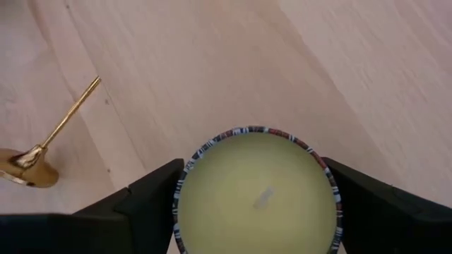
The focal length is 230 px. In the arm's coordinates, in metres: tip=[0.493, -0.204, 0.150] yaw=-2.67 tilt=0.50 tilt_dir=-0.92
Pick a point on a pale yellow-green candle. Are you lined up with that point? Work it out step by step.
Pale yellow-green candle: pixel (258, 194)
Where the gripper would land: (248, 167)
Offset right in the image ≈ 0.004 m
Offset up in the image ≈ -0.011 m
Image right, in the arm's axes = (cos(yaw), sin(yaw)) = (cos(-2.67), sin(-2.67)) = (-0.891, -0.454)
Image up, in the arm's axes = (-sin(yaw), cos(yaw)) = (0.454, -0.891)
Move = offset right · image right + offset up · image up = 0.004 · (-0.891, -0.454) + (-0.011) · (0.454, -0.891) = (-0.009, 0.008) m
Goal = tip + move = (0.493, -0.204) + (-0.009, 0.008) = (0.484, -0.196) m
Length of the move = √((-0.009)² + 0.008²) = 0.012 m
Lined up (within 0.02 m)? 0.012 < 0.02, so yes
